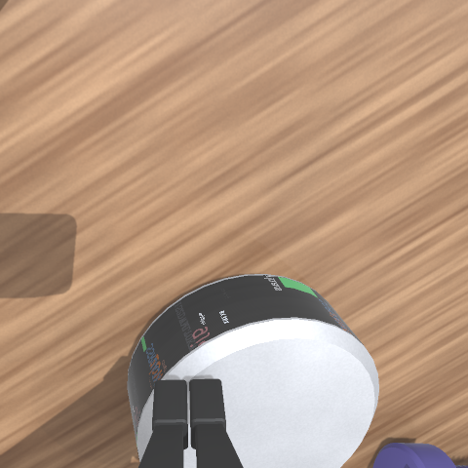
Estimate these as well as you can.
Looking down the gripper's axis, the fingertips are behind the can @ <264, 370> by 0.8 centimeters.
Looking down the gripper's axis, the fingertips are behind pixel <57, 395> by 3.0 centimeters.
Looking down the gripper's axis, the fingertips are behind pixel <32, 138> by 2.7 centimeters.
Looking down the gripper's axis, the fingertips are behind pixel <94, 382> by 3.3 centimeters.
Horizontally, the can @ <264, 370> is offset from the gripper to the right.
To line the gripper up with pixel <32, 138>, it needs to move 4.4 centimeters to the left.
